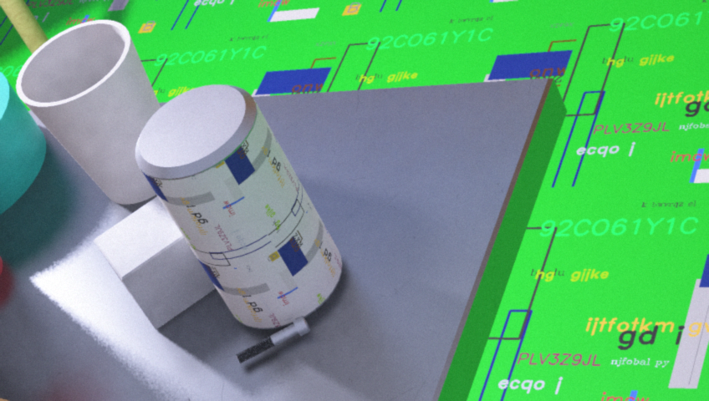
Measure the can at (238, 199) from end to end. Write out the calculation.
Real size ≈ 13.3 cm
Opposite edges: (174, 98), (311, 313)
Size in the image = √((311 - 174)² + (313 - 98)²) = 255 px
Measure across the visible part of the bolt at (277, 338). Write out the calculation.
Real size ≈ 4.0 cm
Opposite edges: (238, 360), (306, 323)
Size in the image = √((306 - 238)² + (360 - 323)²) = 77 px
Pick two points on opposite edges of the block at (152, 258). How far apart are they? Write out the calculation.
Real size ≈ 5.9 cm
Opposite edges: (125, 218), (186, 307)
Size in the image = √((186 - 125)² + (307 - 218)²) = 108 px
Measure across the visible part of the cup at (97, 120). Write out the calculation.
Real size ≈ 6.3 cm
Opposite edges: (65, 149), (146, 77)
Size in the image = √((146 - 65)² + (149 - 77)²) = 108 px
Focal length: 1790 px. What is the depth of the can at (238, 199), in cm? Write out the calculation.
Depth = focal length · real size / size in the image = 1790 · 13.3 / 255 = 93.4 cm
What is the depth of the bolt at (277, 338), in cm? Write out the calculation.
Depth = focal length · real size / size in the image = 1790 · 4.0 / 77 = 93.0 cm
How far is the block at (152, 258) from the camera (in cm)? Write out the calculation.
Depth = focal length · real size / size in the image = 1790 · 5.9 / 108 = 97.8 cm
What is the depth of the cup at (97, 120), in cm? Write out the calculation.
Depth = focal length · real size / size in the image = 1790 · 6.3 / 108 = 104.4 cm
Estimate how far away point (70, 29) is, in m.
1.054
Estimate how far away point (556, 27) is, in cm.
217.1
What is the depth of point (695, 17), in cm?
208.6
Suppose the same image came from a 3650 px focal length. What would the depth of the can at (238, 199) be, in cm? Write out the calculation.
Depth = focal length · real size / size in the image = 3650 · 13.3 / 255 = 190.4 cm
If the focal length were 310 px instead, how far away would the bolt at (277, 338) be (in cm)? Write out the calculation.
Depth = focal length · real size / size in the image = 310 · 4.0 / 77 = 16.1 cm
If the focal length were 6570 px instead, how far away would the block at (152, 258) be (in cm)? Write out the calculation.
Depth = focal length · real size / size in the image = 6570 · 5.9 / 108 = 358.9 cm
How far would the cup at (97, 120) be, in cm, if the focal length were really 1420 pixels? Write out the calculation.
Depth = focal length · real size / size in the image = 1420 · 6.3 / 108 = 82.8 cm
